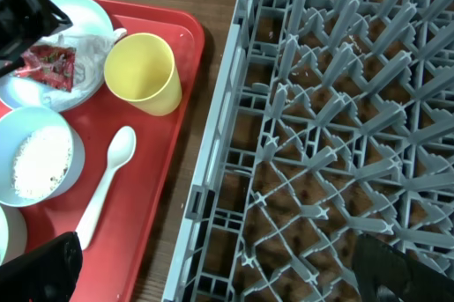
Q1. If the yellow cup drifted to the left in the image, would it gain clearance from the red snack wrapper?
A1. no

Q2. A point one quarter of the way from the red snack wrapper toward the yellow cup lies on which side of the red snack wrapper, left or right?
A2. right

